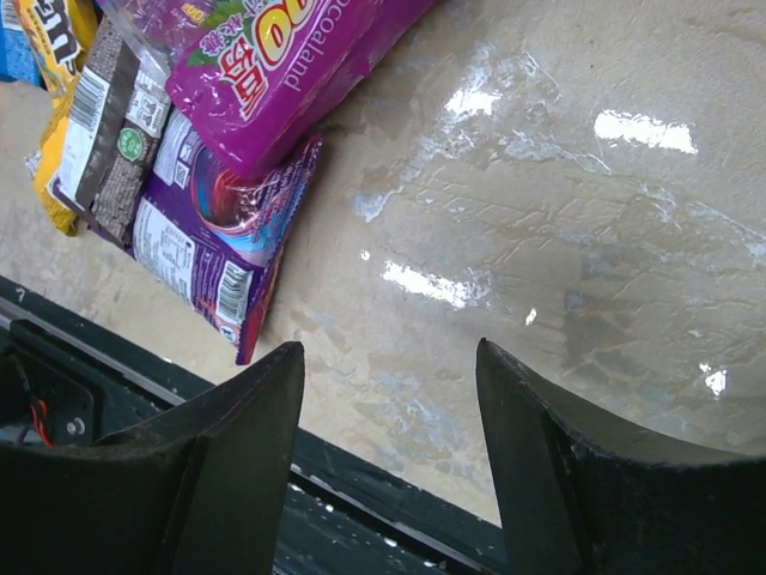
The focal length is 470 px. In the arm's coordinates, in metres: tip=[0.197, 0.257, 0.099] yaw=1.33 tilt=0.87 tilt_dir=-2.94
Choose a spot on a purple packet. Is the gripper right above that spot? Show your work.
Purple packet: pixel (211, 228)
Spot straight below the gripper: (473, 314)
Error right in the image ≈ -0.128 m
Error up in the image ≈ 0.042 m
Image right, in the arm's axes = (cos(yaw), sin(yaw)) = (cos(1.33), sin(1.33)) = (0.238, 0.971)
Image up, in the arm's axes = (-sin(yaw), cos(yaw)) = (-0.971, 0.238)
Move = error right × image right + error up × image up = -0.128 × (0.238, 0.971) + 0.042 × (-0.971, 0.238) = (-0.071, -0.114) m
New position = tip + move = (0.197, 0.257) + (-0.071, -0.114) = (0.126, 0.143) m
Length of the move = √((-0.071)² + (-0.114)²) = 0.134 m
Lined up (within 0.02 m)? 0.134 ≥ 0.02, so no
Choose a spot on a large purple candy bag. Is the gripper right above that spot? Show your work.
Large purple candy bag: pixel (272, 65)
Spot straight below the gripper: (473, 314)
Error right in the image ≈ -0.058 m
Error up in the image ≈ 0.101 m
Image right, in the arm's axes = (cos(yaw), sin(yaw)) = (cos(1.33), sin(1.33)) = (0.238, 0.971)
Image up, in the arm's axes = (-sin(yaw), cos(yaw)) = (-0.971, 0.238)
Move = error right × image right + error up × image up = -0.058 × (0.238, 0.971) + 0.101 × (-0.971, 0.238) = (-0.112, -0.032) m
New position = tip + move = (0.197, 0.257) + (-0.112, -0.032) = (0.085, 0.225) m
Length of the move = √((-0.112)² + (-0.032)²) = 0.116 m
Lined up (within 0.02 m)? 0.116 ≥ 0.02, so no
